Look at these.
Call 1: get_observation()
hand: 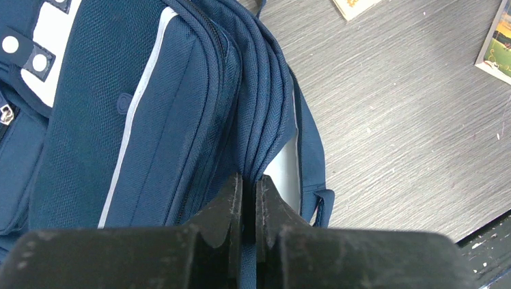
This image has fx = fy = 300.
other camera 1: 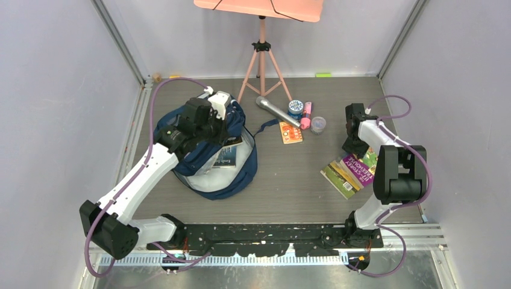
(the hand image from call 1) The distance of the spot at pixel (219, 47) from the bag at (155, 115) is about 2.0 inches.
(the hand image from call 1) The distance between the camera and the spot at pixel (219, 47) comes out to 5.5 inches.
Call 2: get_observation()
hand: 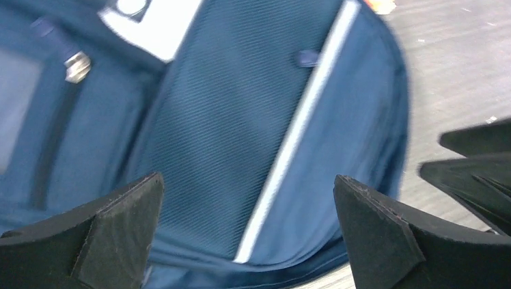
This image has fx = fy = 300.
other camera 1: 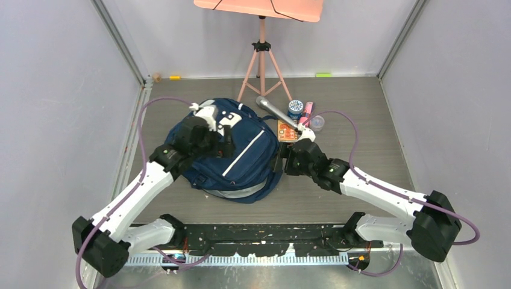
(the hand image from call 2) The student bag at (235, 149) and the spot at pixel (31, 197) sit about 5.8 inches from each other.
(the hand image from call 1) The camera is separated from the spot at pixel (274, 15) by 14.4 inches.
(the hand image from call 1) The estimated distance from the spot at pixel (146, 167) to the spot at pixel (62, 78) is 3.1 inches.
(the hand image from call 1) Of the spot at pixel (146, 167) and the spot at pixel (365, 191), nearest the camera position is the spot at pixel (146, 167).
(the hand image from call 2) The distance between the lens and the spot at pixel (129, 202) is 4.3 inches.
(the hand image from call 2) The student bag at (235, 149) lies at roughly 8.9 inches from the camera.
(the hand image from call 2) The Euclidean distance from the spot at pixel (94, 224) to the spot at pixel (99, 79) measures 6.0 inches.
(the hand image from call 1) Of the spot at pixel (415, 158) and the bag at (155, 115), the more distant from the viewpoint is the spot at pixel (415, 158).
